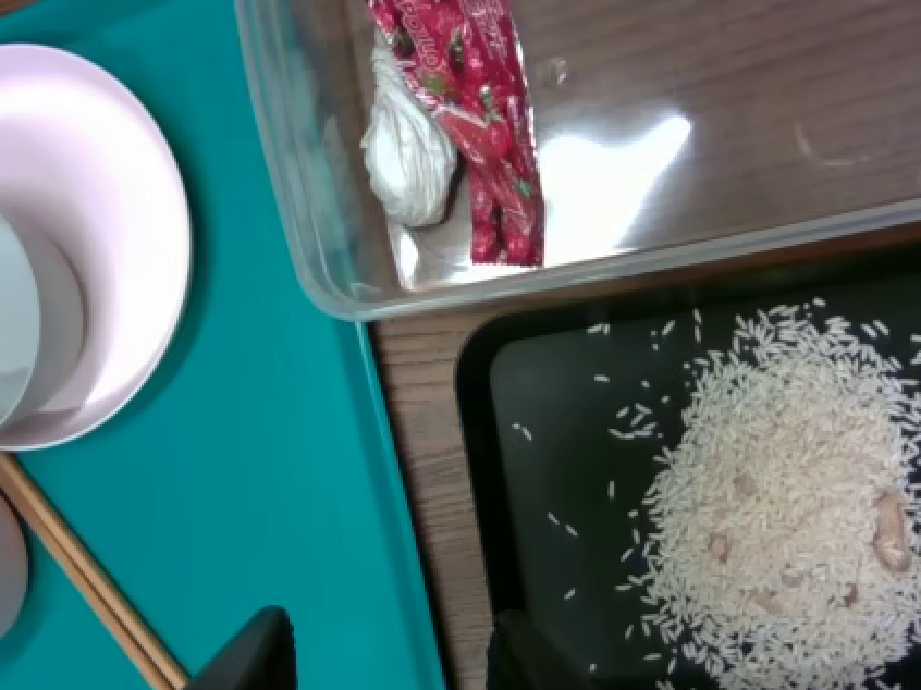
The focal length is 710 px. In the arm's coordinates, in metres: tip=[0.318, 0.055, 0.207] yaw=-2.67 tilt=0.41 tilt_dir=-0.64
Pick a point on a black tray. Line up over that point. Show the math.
Black tray: pixel (532, 360)
Going straight down, the gripper lands at: (484, 441)
Error right in the picture ~ 0.019 m
Error up in the picture ~ 0.034 m
Picture right, in the arm's axes = (cos(yaw), sin(yaw)) = (cos(-2.67), sin(-2.67)) = (-0.891, -0.454)
Picture up, in the arm's axes = (-sin(yaw), cos(yaw)) = (0.454, -0.891)
Move = error right * picture right + error up * picture up = 0.019 * (-0.891, -0.454) + 0.034 * (0.454, -0.891) = (-0.001, -0.039) m
New position = tip + move = (0.318, 0.055) + (-0.001, -0.039) = (0.317, 0.016) m
Length of the move = sqrt((-0.001)**2 + (-0.039)**2) = 0.039 m
Lined up before moving (within 0.02 m)? 0.039 >= 0.02, so no
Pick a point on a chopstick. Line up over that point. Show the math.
Chopstick: pixel (149, 656)
Going straight down, the gripper lands at: (484, 441)
Error right in the picture ~ -0.158 m
Error up in the picture ~ -0.110 m
Picture right, in the arm's axes = (cos(yaw), sin(yaw)) = (cos(-2.67), sin(-2.67)) = (-0.891, -0.454)
Picture up, in the arm's axes = (-sin(yaw), cos(yaw)) = (0.454, -0.891)
Move = error right * picture right + error up * picture up = -0.158 * (-0.891, -0.454) + (-0.110) * (0.454, -0.891) = (0.091, 0.170) m
New position = tip + move = (0.318, 0.055) + (0.091, 0.170) = (0.409, 0.225) m
Length of the move = sqrt(0.091**2 + 0.170**2) = 0.193 m
Lined up before moving (within 0.02 m)? 0.193 >= 0.02, so no
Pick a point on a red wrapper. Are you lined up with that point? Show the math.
Red wrapper: pixel (449, 35)
Going straight down, the gripper lands at: (484, 441)
Error right in the picture ~ -0.014 m
Error up in the picture ~ 0.157 m
Picture right, in the arm's axes = (cos(yaw), sin(yaw)) = (cos(-2.67), sin(-2.67)) = (-0.891, -0.454)
Picture up, in the arm's axes = (-sin(yaw), cos(yaw)) = (0.454, -0.891)
Move = error right * picture right + error up * picture up = -0.014 * (-0.891, -0.454) + 0.157 * (0.454, -0.891) = (0.084, -0.134) m
New position = tip + move = (0.318, 0.055) + (0.084, -0.134) = (0.402, -0.079) m
Length of the move = sqrt(0.084**2 + (-0.134)**2) = 0.158 m
Lined up (within 0.02 m)? 0.158 >= 0.02, so no
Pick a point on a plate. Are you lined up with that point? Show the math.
Plate: pixel (18, 120)
Going straight down, the gripper lands at: (484, 441)
Error right in the picture ~ -0.225 m
Error up in the picture ~ 0.146 m
Picture right, in the arm's axes = (cos(yaw), sin(yaw)) = (cos(-2.67), sin(-2.67)) = (-0.891, -0.454)
Picture up, in the arm's axes = (-sin(yaw), cos(yaw)) = (0.454, -0.891)
Move = error right * picture right + error up * picture up = -0.225 * (-0.891, -0.454) + 0.146 * (0.454, -0.891) = (0.267, -0.028) m
New position = tip + move = (0.318, 0.055) + (0.267, -0.028) = (0.585, 0.027) m
Length of the move = sqrt(0.267**2 + (-0.028)**2) = 0.268 m
Lined up (within 0.02 m)? 0.268 >= 0.02, so no
